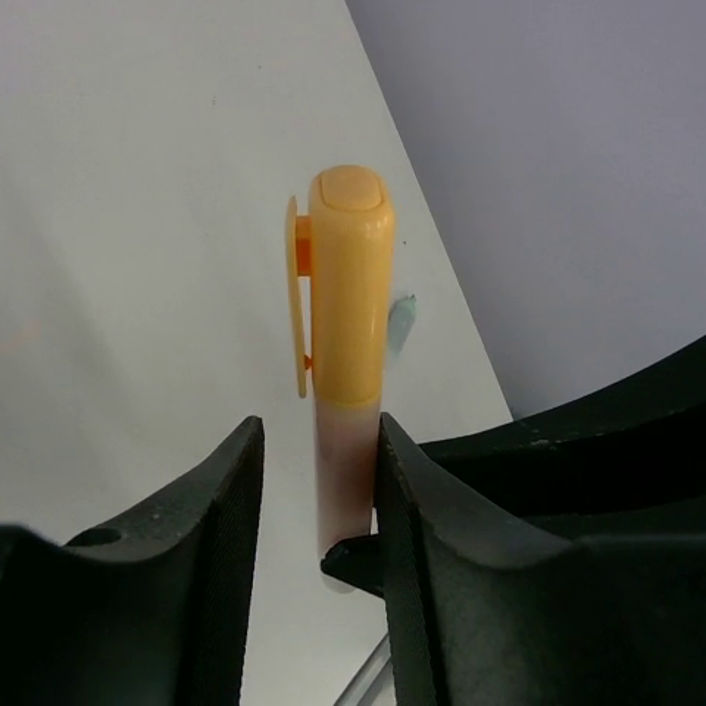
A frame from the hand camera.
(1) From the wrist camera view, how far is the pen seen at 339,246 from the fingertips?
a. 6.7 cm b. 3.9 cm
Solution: a
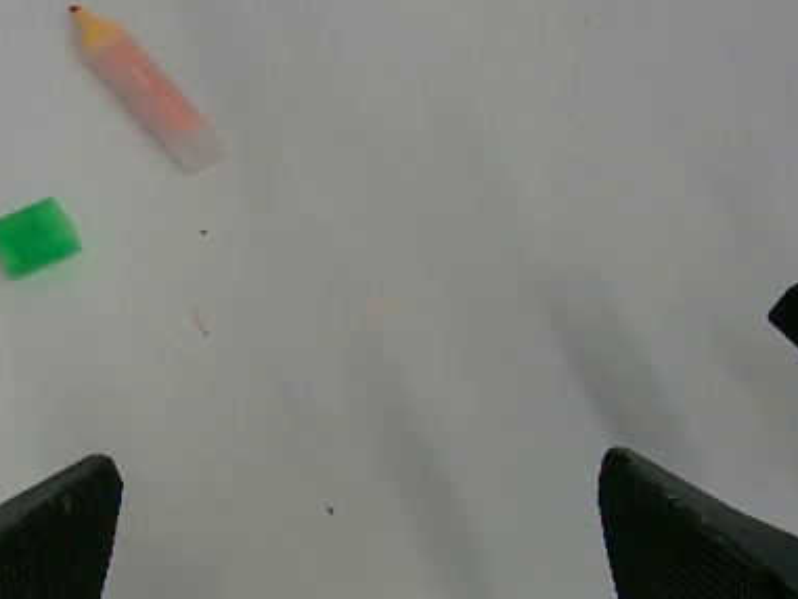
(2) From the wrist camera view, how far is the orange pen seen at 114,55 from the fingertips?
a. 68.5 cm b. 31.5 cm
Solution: b
